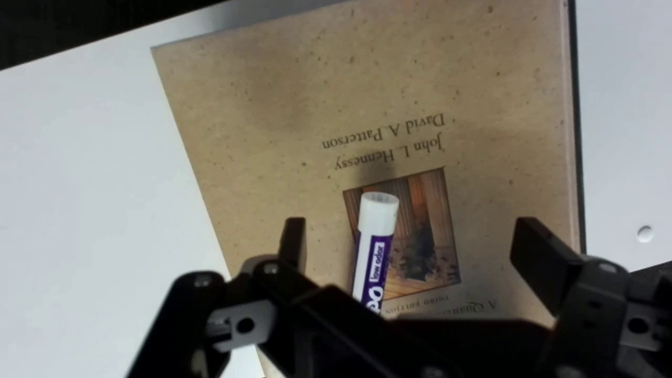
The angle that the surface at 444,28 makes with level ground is 1°.
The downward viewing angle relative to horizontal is 73°.
